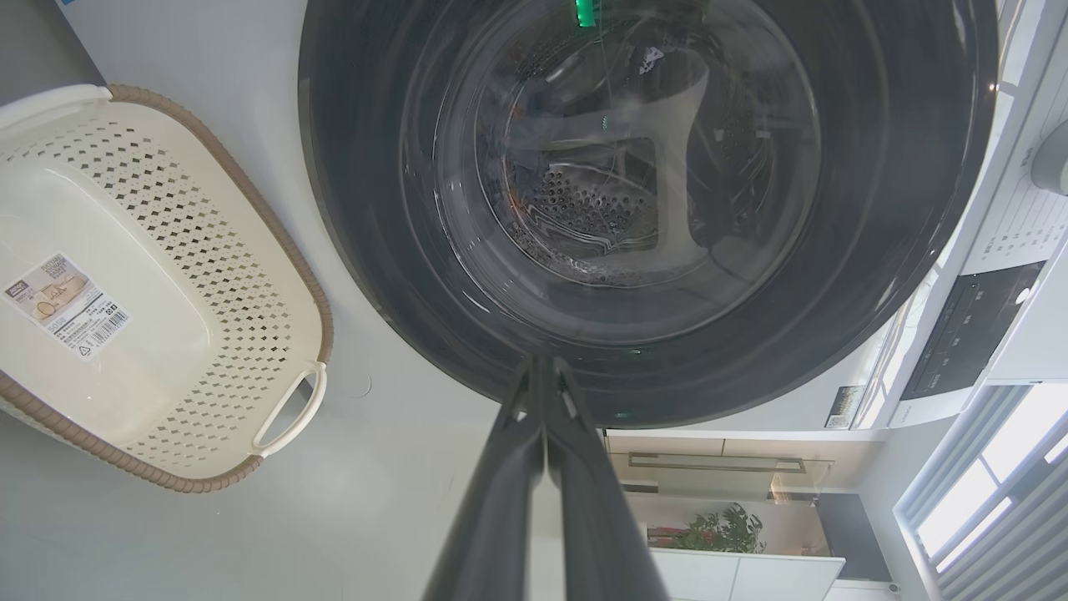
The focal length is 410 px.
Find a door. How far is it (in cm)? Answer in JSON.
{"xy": [876, 208], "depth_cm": 28.7}
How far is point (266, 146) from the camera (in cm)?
34.9
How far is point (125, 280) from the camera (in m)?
0.371
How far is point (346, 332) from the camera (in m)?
0.474
